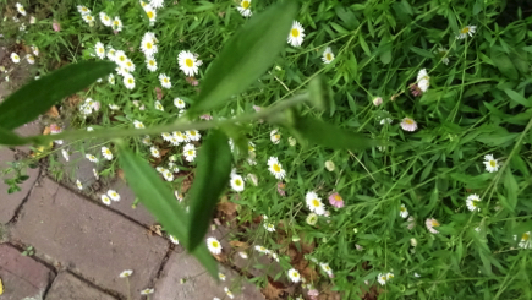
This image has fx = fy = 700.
Input: How far does the camera sit from the red brick located at (89, 239)? Roughly is fine. Don't use digits.
Output: ninety centimetres
Input: Which has the larger distance to the camera, the surface at (253, 52) or the surface at (228, 234)?
Output: the surface at (228, 234)
Input: Under 200 centimetres from the camera, the surface at (259, 189)? (Y/N)
Output: Y
